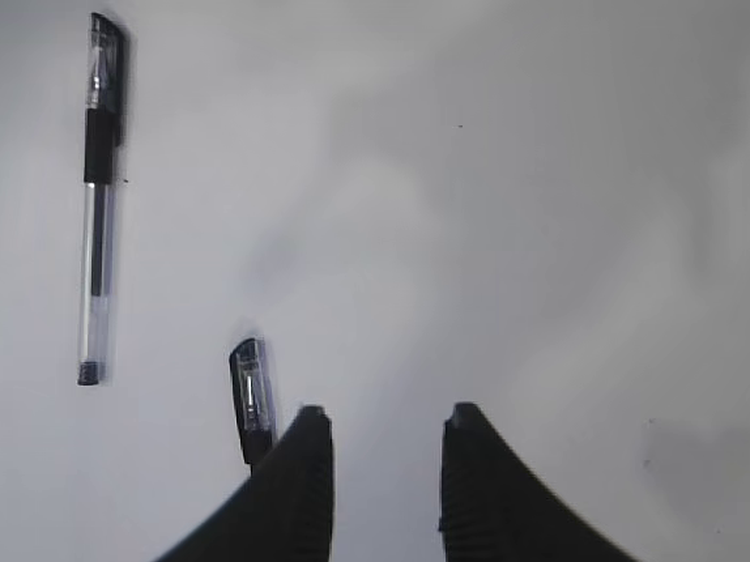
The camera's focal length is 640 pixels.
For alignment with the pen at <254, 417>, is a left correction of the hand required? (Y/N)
Y
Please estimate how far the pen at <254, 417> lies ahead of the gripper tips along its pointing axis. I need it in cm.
About 12.2 centimeters, forward only.
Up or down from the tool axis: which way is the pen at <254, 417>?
You'd move down.
